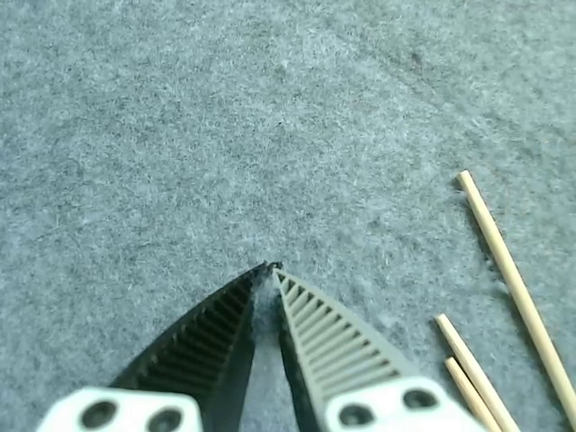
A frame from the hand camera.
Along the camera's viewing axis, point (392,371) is 86 millimetres out.
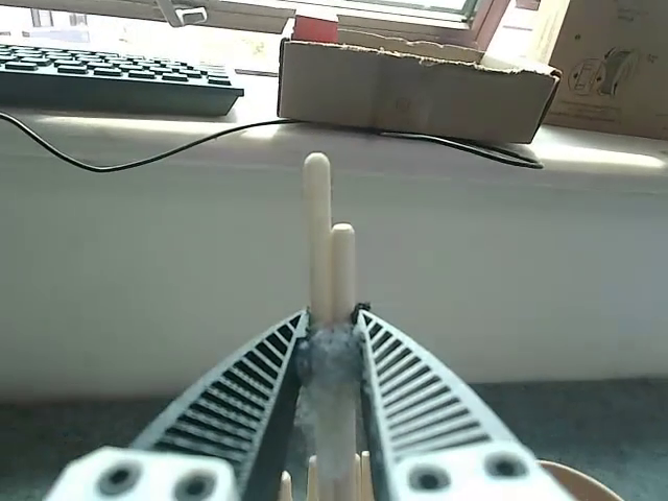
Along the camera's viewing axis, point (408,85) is 311 millimetres out.
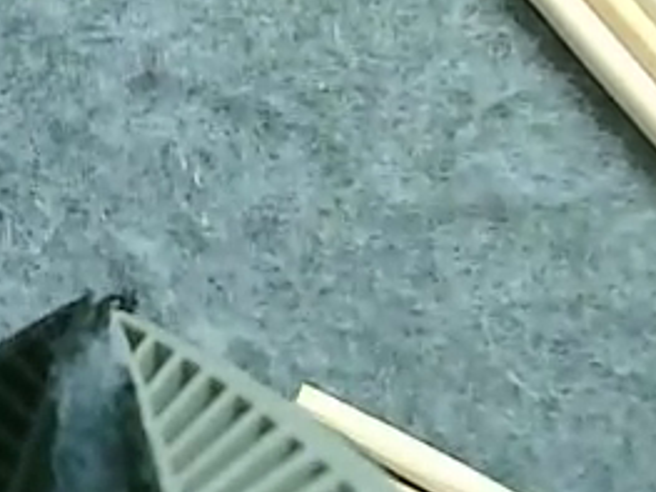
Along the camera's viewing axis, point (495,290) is 169 millimetres out.
